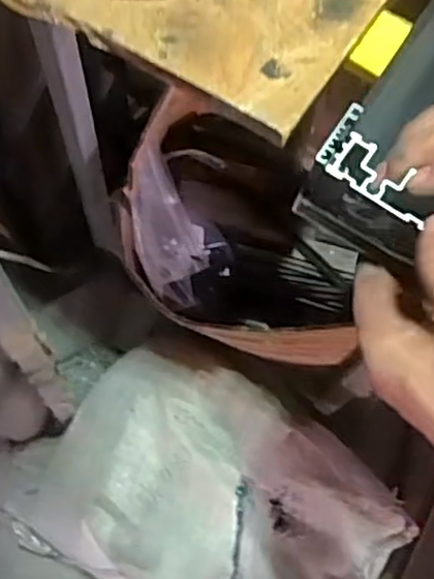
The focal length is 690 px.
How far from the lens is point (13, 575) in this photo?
1.155 metres

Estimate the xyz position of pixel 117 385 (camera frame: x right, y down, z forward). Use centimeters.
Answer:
(-14.9, 14.1, 103.8)

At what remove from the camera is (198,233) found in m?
0.917

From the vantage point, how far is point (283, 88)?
0.382 metres

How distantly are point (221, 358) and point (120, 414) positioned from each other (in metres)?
0.178

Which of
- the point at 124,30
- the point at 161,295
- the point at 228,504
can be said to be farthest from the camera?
the point at 228,504

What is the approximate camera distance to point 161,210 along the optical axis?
891mm

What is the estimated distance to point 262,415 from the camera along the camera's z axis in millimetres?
981

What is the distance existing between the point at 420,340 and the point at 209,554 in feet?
2.310

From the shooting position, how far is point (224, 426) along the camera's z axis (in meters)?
0.995

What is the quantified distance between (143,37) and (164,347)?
0.725m

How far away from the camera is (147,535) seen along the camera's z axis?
952 millimetres

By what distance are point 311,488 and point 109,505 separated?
277mm

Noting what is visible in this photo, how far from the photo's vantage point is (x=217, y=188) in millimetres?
1000

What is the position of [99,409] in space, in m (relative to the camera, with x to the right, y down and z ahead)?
(-0.174, 0.176, 1.033)

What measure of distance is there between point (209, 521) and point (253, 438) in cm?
12.2

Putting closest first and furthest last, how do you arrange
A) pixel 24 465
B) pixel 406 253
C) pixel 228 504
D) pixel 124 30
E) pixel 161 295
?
pixel 406 253 < pixel 124 30 < pixel 161 295 < pixel 228 504 < pixel 24 465

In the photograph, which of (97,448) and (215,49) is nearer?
(215,49)

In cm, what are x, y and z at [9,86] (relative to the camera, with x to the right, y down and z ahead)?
(-27.9, -27.4, 90.1)

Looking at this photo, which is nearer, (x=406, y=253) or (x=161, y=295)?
(x=406, y=253)

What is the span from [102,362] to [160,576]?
44.0 cm

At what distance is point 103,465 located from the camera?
1.004m

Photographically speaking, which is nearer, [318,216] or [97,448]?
[318,216]
